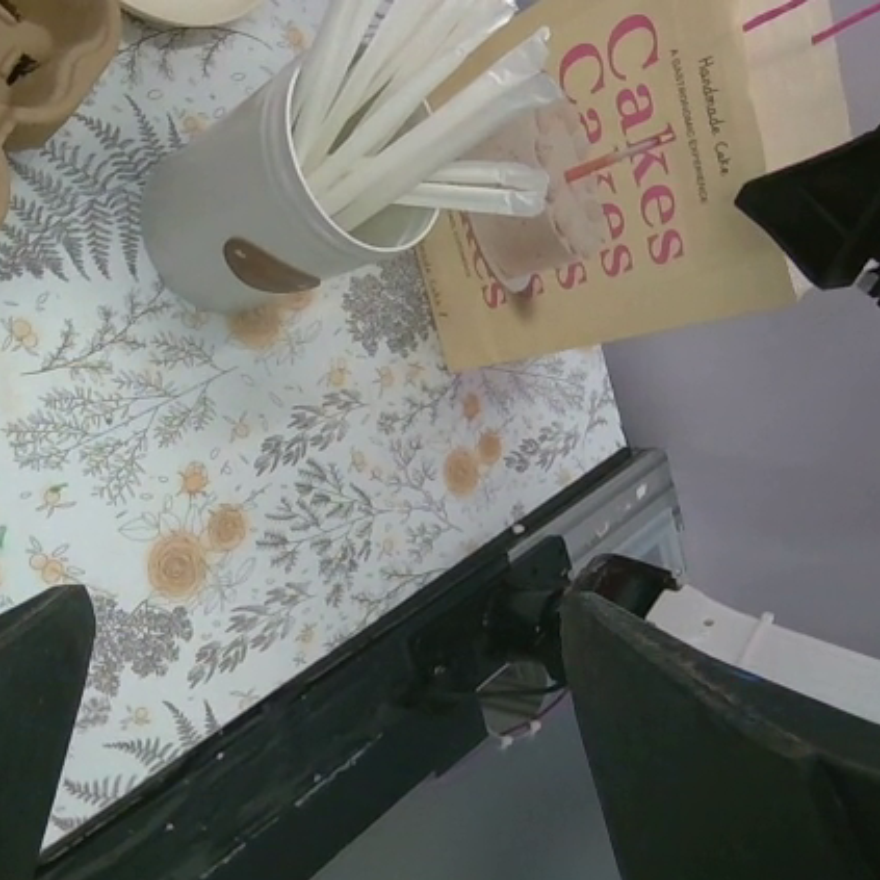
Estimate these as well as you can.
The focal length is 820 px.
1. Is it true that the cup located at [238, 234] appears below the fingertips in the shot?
No.
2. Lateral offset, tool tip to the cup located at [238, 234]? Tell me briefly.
0.050 m left, more or less.
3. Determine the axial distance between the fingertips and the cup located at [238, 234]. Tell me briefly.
Around 0.304 m to go.
